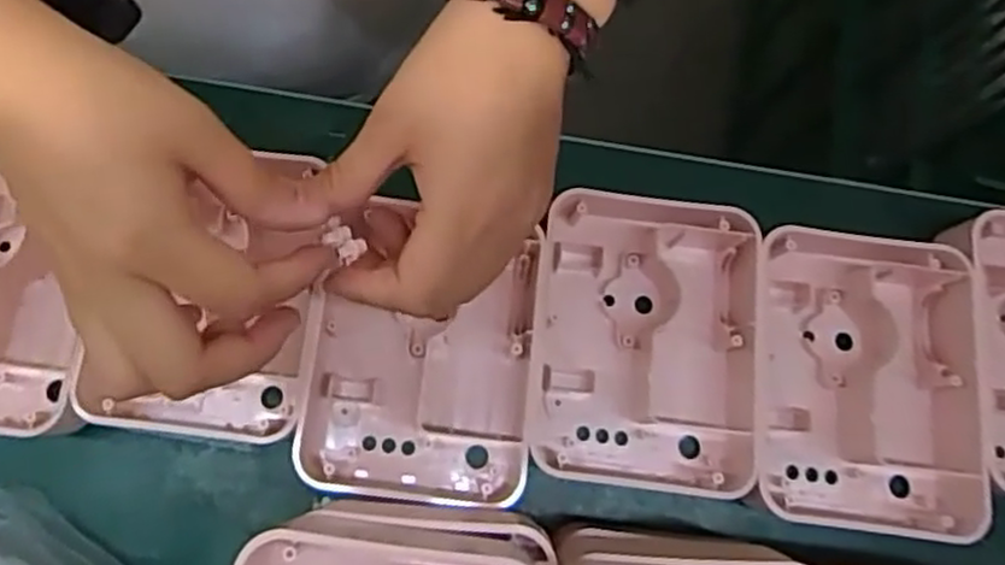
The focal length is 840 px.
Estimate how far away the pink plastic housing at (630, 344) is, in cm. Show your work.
Endpoints: (647, 197), (647, 490)
Physical size ≈ 13.6 cm
Size in pixels = 490 - 197 = 293 px
Distance from the camera = focal length × physical size / size in pixels = 840 × 13.6 / 293 = 39.0 cm
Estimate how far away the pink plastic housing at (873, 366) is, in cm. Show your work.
Endpoints: (869, 236), (869, 532)
Physical size ≈ 13.8 cm
Size in pixels = 532 - 236 = 296 px
Distance from the camera = focal length × physical size / size in pixels = 840 × 13.8 / 296 = 39.2 cm
